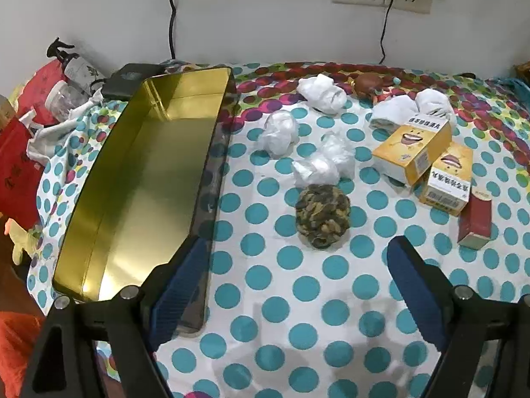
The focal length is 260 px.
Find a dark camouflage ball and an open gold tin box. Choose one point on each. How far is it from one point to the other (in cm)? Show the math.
Dark camouflage ball: pixel (322, 214), depth ≈ 21.0 cm
Open gold tin box: pixel (145, 167), depth ≈ 30.4 cm
Offset across the image ≈ 22.0 cm
Depth offset = 30.4 − 21.0 = 9.4 cm
Total distance = √(offset across the image² + depth offset²) = √(22.0² + 9.4²) = 23.9 cm
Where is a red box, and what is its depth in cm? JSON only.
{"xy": [477, 217], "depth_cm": 21.5}
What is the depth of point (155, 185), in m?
0.29
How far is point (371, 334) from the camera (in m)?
0.18
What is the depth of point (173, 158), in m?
0.31
